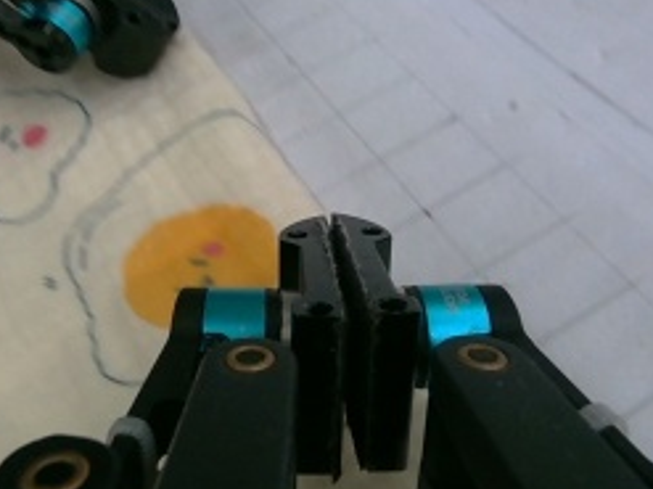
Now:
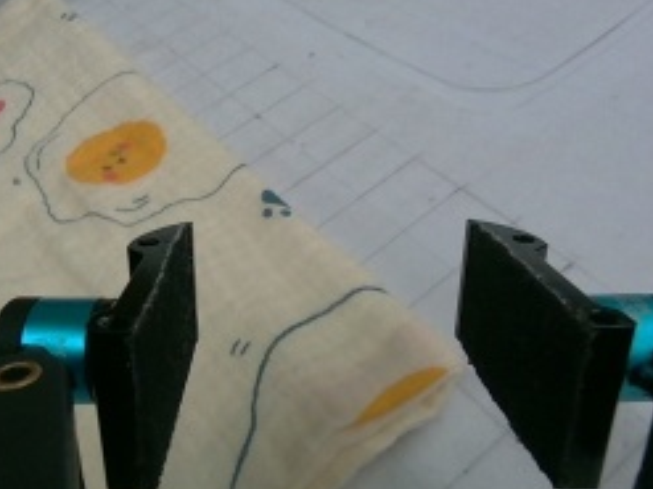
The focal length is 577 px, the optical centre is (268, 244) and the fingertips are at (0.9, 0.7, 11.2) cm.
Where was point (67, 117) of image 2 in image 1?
[133, 176]
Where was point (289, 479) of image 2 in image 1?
out of view
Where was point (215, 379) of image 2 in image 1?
out of view
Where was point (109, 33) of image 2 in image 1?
[198, 15]
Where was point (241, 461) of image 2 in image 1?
out of view
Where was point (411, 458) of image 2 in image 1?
out of view
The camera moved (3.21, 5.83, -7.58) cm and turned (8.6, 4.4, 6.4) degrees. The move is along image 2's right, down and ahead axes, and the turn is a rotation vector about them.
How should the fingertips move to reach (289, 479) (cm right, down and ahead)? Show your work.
Same point in image 1: out of view, so can't triangulate
Depth by eye: about 13.4 cm
Right of the camera = (x - centre x) * depth / focal length = (289 - 268) * 13.4 / 577 = 0.5 cm
Down from the camera = (y - centre y) * depth / focal length = (479 - 244) * 13.4 / 577 = 5.5 cm
From the fingertips = (right, down, depth) - fingertips = (0.5, 5.5, 13.4) - (0.9, 0.7, 11.2) = (-0.4, 4.8, 2.2) cm
Between the fingers? no
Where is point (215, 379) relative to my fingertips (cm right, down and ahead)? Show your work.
Same point in image 1: out of view, so can't triangulate
Depth by eye: about 15.4 cm
Right of the camera = (x - centre x) * depth / focal length = (215 - 268) * 15.4 / 577 = -1.4 cm
Down from the camera = (y - centre y) * depth / focal length = (379 - 244) * 15.4 / 577 = 3.6 cm
From the fingertips = (right, down, depth) - fingertips = (-1.4, 3.6, 15.4) - (0.9, 0.7, 11.2) = (-2.3, 2.9, 4.2) cm
Between the fingers? no
